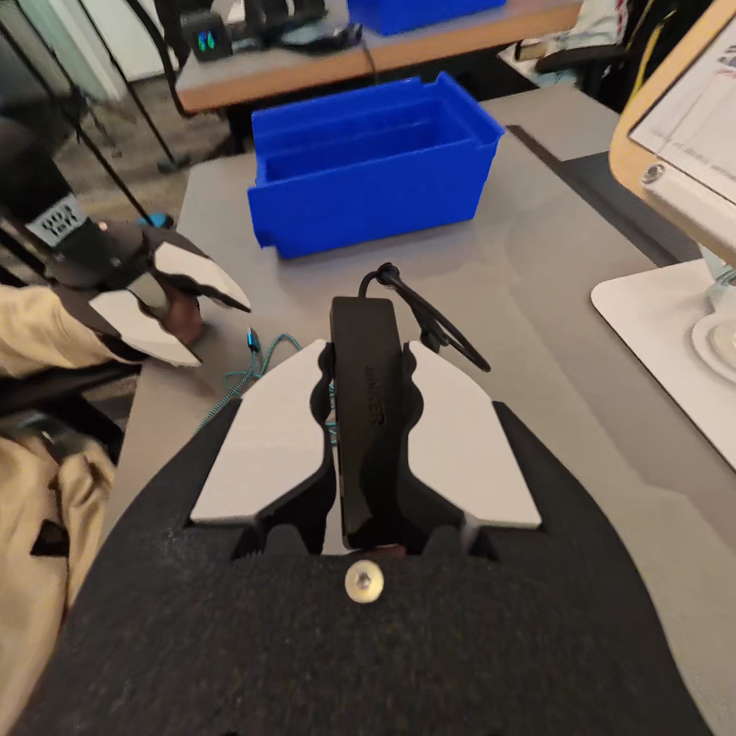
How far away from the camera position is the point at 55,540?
325mm

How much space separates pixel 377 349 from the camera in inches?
5.55

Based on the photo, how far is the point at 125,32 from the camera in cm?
309.4

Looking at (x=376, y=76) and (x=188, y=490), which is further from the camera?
(x=376, y=76)

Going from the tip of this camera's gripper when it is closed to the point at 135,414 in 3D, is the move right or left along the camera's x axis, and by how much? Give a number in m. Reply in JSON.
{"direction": "left", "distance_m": 0.233}

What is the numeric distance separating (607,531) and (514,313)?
11.78 inches

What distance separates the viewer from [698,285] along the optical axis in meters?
0.312

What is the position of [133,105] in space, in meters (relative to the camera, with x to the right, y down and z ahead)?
(-2.511, -2.811, 3.308)

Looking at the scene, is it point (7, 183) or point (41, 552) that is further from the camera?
point (41, 552)

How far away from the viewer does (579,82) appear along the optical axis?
0.903 meters

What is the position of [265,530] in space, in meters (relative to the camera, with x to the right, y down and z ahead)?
(-0.021, 0.033, 0.063)

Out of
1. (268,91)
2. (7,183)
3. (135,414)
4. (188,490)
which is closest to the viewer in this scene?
(188,490)

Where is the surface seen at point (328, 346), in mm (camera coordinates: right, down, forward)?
(-15, -8, 120)

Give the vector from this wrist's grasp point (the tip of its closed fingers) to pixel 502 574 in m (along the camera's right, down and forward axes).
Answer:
(0.023, 0.043, -0.093)

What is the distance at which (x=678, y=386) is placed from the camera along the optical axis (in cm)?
25.9

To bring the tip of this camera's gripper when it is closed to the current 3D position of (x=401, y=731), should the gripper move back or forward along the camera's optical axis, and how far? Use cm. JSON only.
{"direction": "back", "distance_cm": 10.7}

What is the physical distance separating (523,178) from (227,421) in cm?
54.3

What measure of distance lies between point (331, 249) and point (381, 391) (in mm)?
337

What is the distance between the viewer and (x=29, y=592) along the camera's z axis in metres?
0.292

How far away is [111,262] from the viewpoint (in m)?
0.244

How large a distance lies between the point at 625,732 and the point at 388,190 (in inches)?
15.76

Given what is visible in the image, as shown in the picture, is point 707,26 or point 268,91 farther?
point 268,91

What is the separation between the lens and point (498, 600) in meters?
0.047

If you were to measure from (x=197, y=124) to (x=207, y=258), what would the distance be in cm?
354.7

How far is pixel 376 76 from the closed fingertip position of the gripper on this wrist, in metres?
0.687

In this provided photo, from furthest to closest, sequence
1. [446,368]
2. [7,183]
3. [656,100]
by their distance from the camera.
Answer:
[656,100] > [7,183] > [446,368]

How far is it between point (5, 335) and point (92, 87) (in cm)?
501.7
